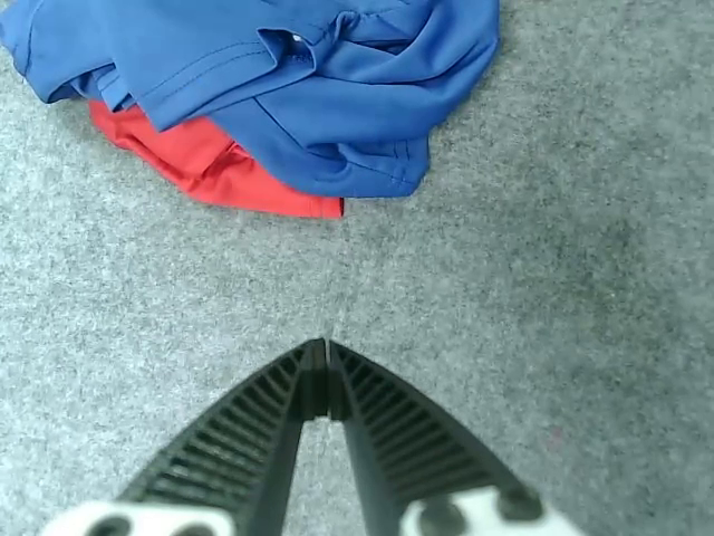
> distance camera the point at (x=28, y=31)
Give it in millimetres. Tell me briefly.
From the lens, the point at (x=28, y=31) is about 255mm away.
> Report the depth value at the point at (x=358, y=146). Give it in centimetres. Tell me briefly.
Measured from the camera, the point at (x=358, y=146) is 26.1cm away.
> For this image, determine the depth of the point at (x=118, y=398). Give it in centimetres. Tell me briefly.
In this image, the depth of the point at (x=118, y=398) is roughly 28.4cm.
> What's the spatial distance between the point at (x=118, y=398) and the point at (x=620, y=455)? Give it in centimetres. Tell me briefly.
The segment joining the point at (x=118, y=398) and the point at (x=620, y=455) has a length of 27.1cm.
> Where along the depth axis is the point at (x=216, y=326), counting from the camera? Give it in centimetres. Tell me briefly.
The distance between the lens and the point at (x=216, y=326) is 28.2cm.
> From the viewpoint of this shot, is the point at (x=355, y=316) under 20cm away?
no
